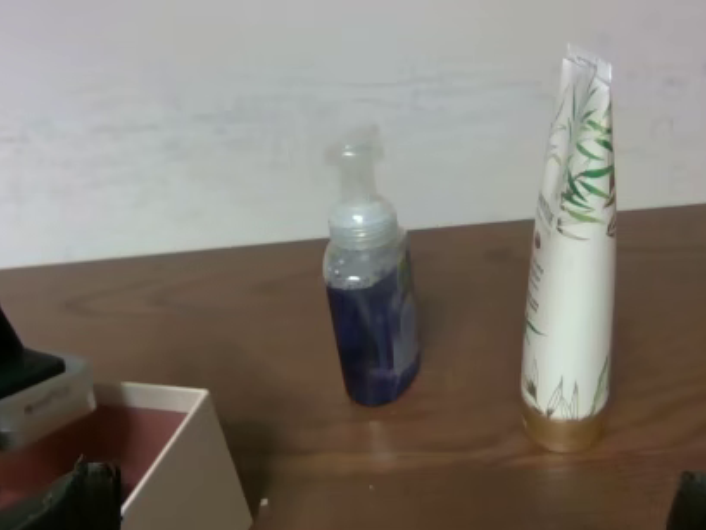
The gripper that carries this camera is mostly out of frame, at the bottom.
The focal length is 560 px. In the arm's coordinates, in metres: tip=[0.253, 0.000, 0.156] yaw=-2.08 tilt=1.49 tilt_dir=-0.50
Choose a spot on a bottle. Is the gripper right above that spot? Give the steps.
Bottle: pixel (368, 265)
Where the gripper would land: below the image
Gap right in the image ≈ -0.024 m
Gap up in the image ≈ 0.230 m
Image right, in the arm's axes = (cos(yaw), sin(yaw)) = (cos(-2.08), sin(-2.08)) = (-0.487, -0.873)
Image up, in the arm's axes = (-sin(yaw), cos(yaw)) = (0.873, -0.487)
Move = gap right × image right + gap up × image up = -0.024 × (-0.487, -0.873) + 0.230 × (0.873, -0.487) = (0.212, -0.091) m
New position = tip + move = (0.253, 0.000) + (0.212, -0.091) = (0.465, -0.091) m
Distance to move = √(0.212² + (-0.091)²) = 0.231 m
Lined up (within 0.02 m)? 0.231 ≥ 0.02, so no
